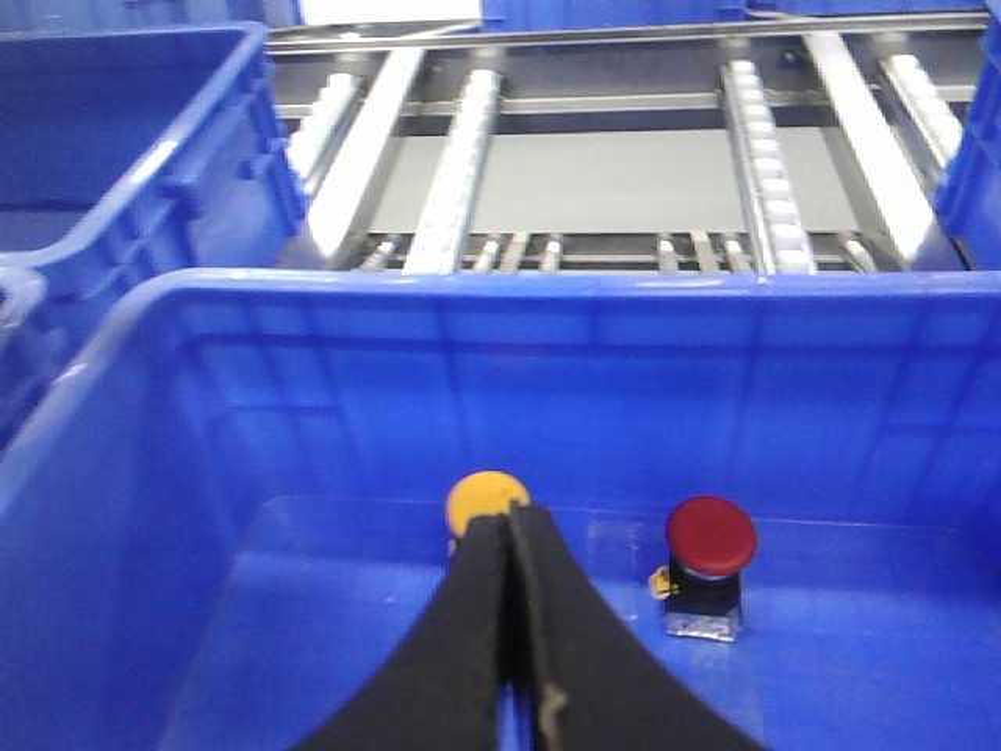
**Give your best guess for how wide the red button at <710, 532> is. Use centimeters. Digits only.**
3.7

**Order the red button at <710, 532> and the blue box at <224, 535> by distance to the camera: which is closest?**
red button

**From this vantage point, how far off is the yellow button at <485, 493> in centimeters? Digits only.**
34.7

